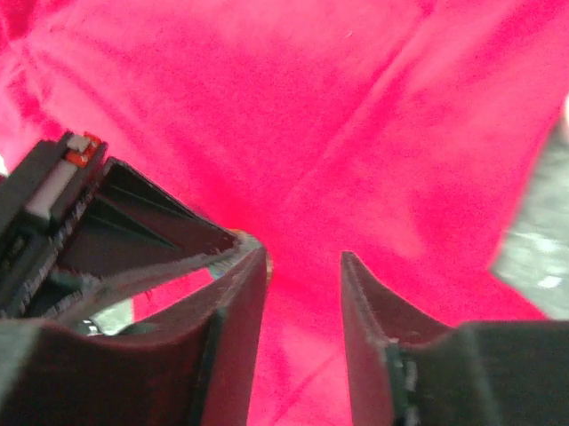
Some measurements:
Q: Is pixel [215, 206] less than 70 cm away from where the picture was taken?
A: yes
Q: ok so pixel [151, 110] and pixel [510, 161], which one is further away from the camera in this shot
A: pixel [151, 110]
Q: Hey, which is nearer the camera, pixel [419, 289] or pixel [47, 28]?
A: pixel [419, 289]
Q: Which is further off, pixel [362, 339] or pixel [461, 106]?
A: pixel [461, 106]
